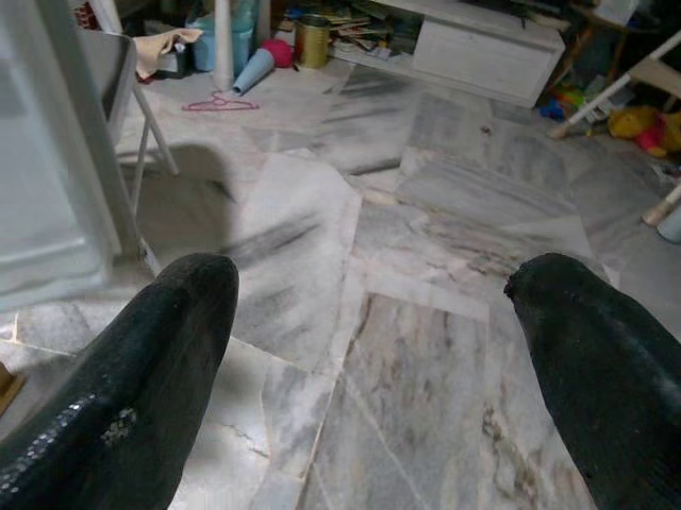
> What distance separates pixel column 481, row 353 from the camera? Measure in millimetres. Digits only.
977
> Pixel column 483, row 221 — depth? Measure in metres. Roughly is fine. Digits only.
1.29
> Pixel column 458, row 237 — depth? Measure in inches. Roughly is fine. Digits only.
48
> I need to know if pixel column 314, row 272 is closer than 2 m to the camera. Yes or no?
yes
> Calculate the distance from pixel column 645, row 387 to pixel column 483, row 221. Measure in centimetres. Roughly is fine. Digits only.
129
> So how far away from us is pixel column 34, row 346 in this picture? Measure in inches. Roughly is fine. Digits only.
32
